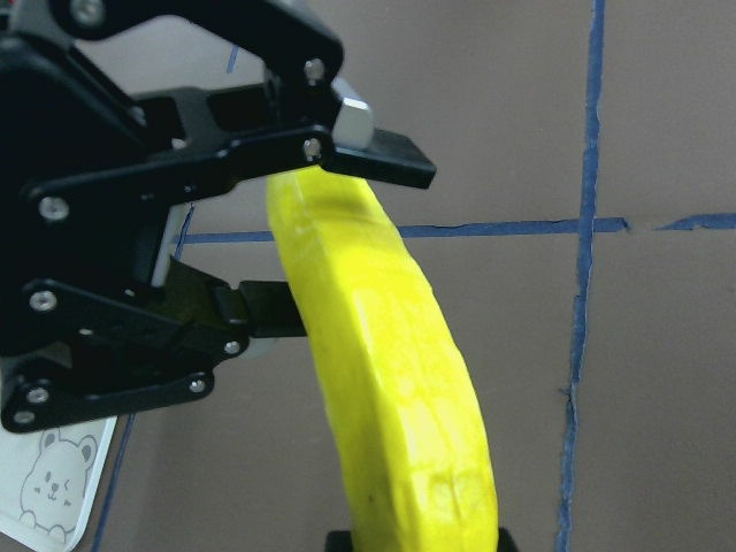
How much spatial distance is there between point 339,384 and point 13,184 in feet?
0.279

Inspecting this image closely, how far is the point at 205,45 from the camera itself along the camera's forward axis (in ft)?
2.146

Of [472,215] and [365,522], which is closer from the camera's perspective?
[365,522]

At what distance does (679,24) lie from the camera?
0.363 meters

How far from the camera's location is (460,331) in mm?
373

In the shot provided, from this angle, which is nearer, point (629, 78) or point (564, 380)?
point (564, 380)

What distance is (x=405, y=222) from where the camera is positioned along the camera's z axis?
0.425 metres

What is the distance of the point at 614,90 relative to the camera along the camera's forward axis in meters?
0.372

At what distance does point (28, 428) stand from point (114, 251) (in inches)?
2.34

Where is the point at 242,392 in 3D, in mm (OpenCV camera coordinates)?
(-109, 101, 453)

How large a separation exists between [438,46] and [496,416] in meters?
0.317

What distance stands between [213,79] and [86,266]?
556 mm

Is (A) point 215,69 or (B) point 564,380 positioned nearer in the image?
(B) point 564,380

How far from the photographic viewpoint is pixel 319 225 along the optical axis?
0.152m

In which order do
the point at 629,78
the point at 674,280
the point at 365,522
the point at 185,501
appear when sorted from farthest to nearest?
the point at 185,501 → the point at 629,78 → the point at 674,280 → the point at 365,522

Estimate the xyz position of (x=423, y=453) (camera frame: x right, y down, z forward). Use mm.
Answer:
(12, 38, 113)

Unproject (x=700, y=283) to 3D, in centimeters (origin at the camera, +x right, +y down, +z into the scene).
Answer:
(19.3, 0.5, 30.8)

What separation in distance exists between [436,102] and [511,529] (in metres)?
0.325

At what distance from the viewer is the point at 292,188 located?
16.7 centimetres

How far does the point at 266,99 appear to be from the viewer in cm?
14.8

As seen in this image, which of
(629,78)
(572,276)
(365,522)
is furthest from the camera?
(629,78)

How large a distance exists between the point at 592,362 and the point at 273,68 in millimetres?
274

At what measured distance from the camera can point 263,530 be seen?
0.400 m
